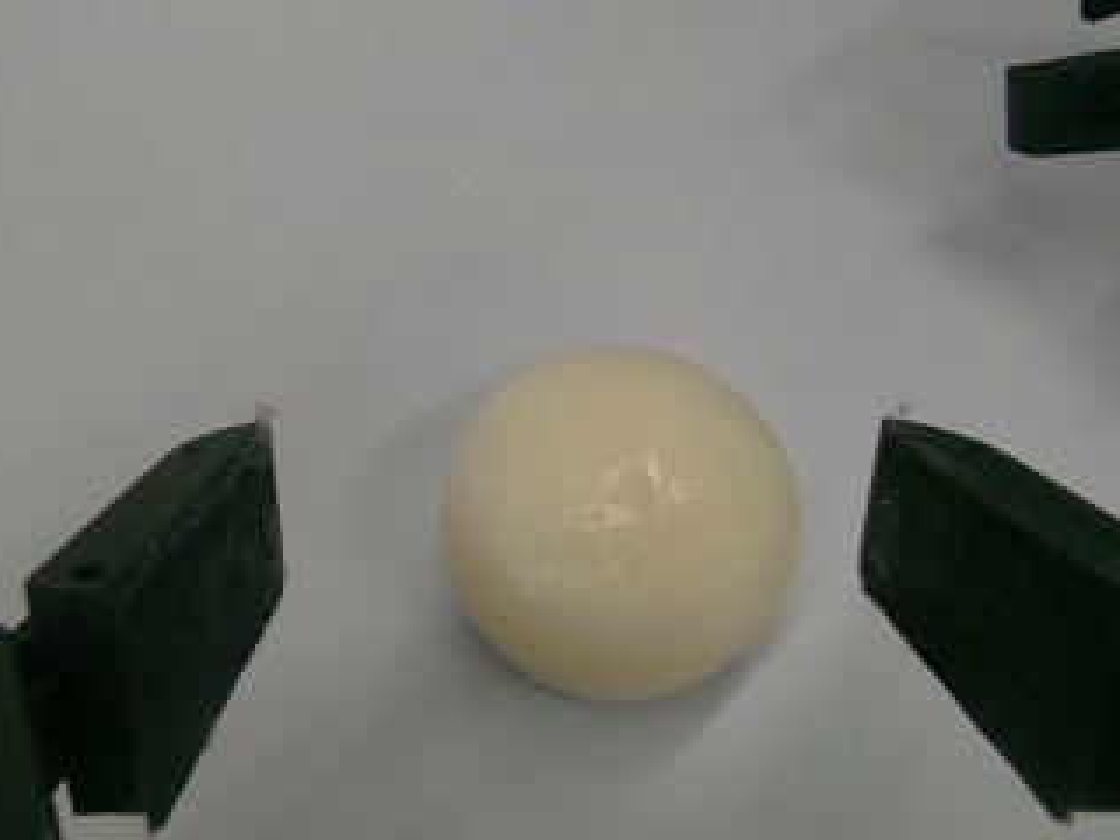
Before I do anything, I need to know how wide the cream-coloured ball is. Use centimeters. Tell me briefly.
About 6.4 cm across.

